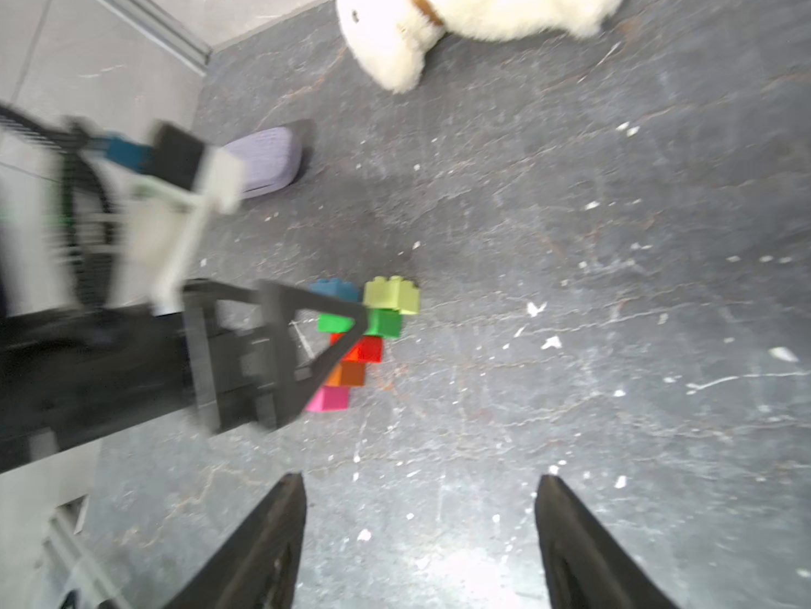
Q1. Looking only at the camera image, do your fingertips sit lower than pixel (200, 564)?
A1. no

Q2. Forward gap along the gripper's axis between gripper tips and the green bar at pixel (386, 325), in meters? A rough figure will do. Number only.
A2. 0.18

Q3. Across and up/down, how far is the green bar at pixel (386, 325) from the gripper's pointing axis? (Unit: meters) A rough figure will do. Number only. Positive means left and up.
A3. [0.03, -0.07]

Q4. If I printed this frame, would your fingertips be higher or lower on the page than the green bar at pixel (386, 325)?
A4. lower

